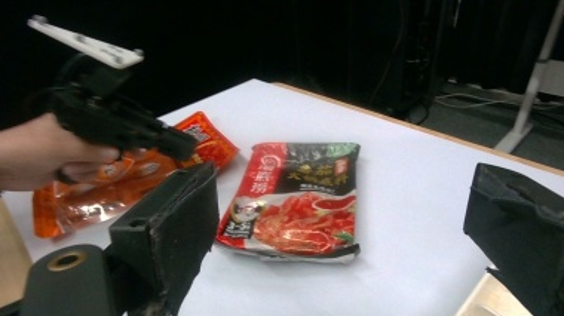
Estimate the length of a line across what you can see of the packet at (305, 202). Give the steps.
Actual size ≈ 13.8 cm
Edge pixels: (232, 202), (355, 202)
Size in pixels = 355 - 232 = 123 px
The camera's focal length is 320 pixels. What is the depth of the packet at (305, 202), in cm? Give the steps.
Distance = focal length * actual size / size in pixels = 320 * 13.8 / 123 = 35.9 cm
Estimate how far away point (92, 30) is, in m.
1.036
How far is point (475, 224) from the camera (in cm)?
9.2
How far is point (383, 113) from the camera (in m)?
1.854
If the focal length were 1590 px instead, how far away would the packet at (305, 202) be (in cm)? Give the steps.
Distance = focal length * actual size / size in pixels = 1590 * 13.8 / 123 = 178.4 cm
